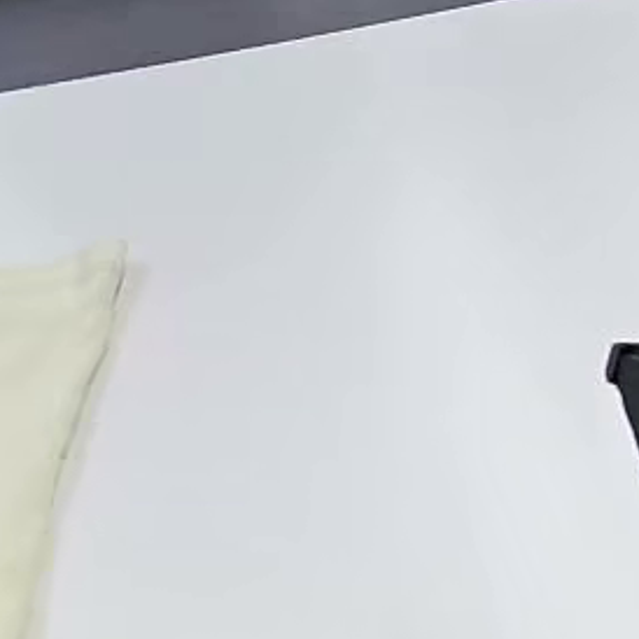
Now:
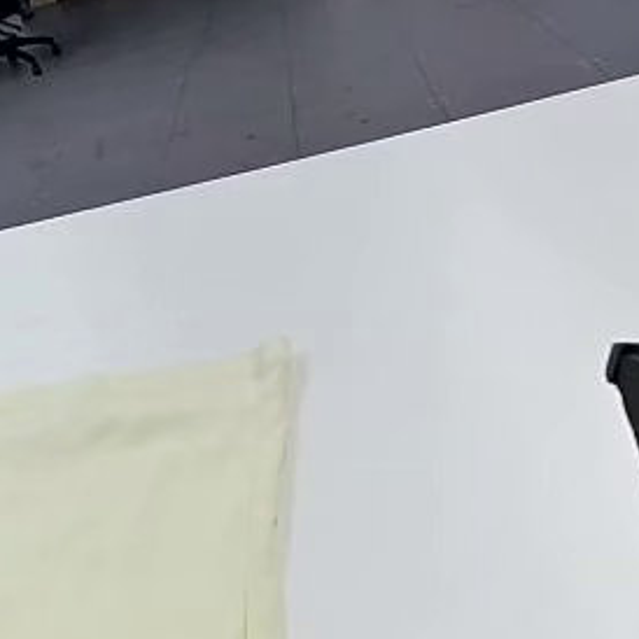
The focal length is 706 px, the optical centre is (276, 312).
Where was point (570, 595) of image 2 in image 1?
[416, 549]
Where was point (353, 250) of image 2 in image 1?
[230, 152]
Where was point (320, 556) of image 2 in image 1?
[111, 495]
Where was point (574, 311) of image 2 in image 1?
[470, 220]
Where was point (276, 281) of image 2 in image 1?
[135, 181]
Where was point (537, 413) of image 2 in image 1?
[410, 330]
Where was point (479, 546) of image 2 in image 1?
[312, 486]
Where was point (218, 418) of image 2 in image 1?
[26, 329]
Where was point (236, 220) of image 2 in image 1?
[105, 118]
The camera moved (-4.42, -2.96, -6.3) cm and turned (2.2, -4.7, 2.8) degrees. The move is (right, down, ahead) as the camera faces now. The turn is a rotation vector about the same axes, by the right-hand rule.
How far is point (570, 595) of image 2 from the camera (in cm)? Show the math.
Same point in image 1: (416, 549)
Lens distortion: small
Without the rotation = (416, 549) rotated by (-2.2, 4.7, -2.8) degrees = (492, 576)
Parallax in x = 492 - 570 = -78 px
Pixels from centre = 492 - 276 = 216 px
Depth = (focal length * move right - pixels from centre * move ahead) / parallax = (706 * (-4.42) - 216 * (-6.3)) / (-78) = (-3120.52 - (-1360.8)) / (-78) = -1759.72 / (-78) = 22.6 cm
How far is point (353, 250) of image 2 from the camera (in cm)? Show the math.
Same point in image 1: (230, 152)
Lens distortion: small
Without the rotation = (230, 152) rotated by (-2.2, 4.7, -2.8) degrees = (281, 182)
Parallax in x = 281 - 353 = -72 px
Pixels from centre = 281 - 276 = 5 px
Depth = (focal length * move right - pixels from centre * move ahead) / parallax = (706 * (-4.42) - 5 * (-6.3)) / (-72) = (-3120.52 - (-31.5)) / (-72) = -3089.02 / (-72) = 42.9 cm
